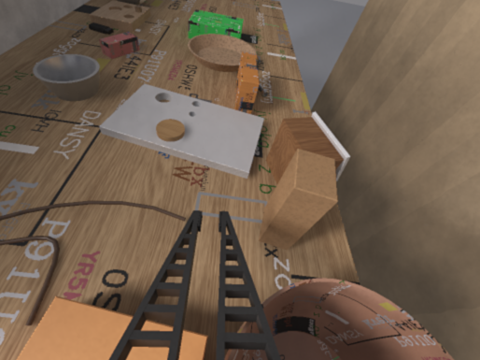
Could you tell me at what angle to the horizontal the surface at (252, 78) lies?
Around 1 degree
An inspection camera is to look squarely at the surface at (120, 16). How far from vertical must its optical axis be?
Around 2 degrees
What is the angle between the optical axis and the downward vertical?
Around 38 degrees
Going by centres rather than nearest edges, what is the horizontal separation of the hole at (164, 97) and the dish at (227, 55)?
Around 20 centimeters
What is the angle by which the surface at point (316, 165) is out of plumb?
Around 90 degrees
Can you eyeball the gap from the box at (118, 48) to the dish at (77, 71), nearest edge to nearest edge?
Around 7 centimeters
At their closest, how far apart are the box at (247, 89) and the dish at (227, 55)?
Around 2 centimeters
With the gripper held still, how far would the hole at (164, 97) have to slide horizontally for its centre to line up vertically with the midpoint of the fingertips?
Around 23 centimeters
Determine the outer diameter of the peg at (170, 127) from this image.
Around 4 centimeters
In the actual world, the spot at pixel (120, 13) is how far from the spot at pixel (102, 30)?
Around 8 centimeters
